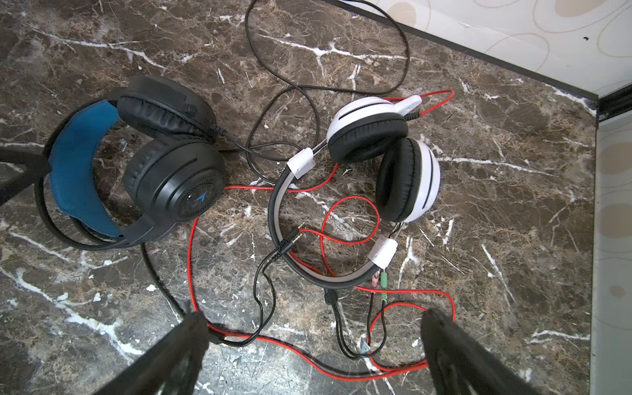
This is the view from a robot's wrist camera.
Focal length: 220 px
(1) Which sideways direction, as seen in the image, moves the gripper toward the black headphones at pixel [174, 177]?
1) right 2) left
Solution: 2
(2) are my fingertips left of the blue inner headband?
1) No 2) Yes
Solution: 1
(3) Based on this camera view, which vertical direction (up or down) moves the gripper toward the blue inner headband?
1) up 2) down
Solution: 1
